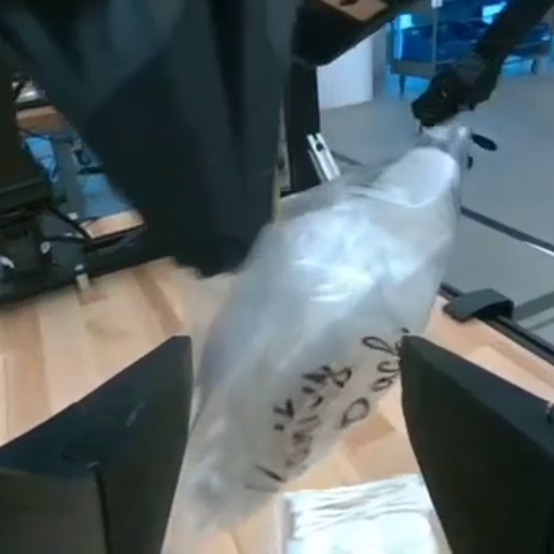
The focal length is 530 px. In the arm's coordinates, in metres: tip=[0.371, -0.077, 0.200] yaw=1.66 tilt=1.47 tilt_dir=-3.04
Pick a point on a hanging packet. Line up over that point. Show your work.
Hanging packet: at (334, 310)
Spot straight below the gripper: (304, 358)
Gap right in the picture ≈ 0.006 m
Gap up in the picture ≈ -0.011 m (measured parallel to the ground, though from here the point appears above the landing spot)
Picture right, in the arm's axes = (cos(yaw), sin(yaw)) = (cos(1.66), sin(1.66)) = (-0.089, 0.996)
Picture up, in the arm's axes = (-sin(yaw), cos(yaw)) = (-0.996, -0.089)
Move = gap right × picture right + gap up × picture up = 0.006 × (-0.089, 0.996) + (-0.011) × (-0.996, -0.089) = (0.010, 0.007) m
New position = tip + move = (0.371, -0.077) + (0.010, 0.007) = (0.381, -0.070) m
Length of the move = √(0.010² + 0.007²) = 0.012 m
Already lined up (within 0.02 m)? 0.012 < 0.02, so yes
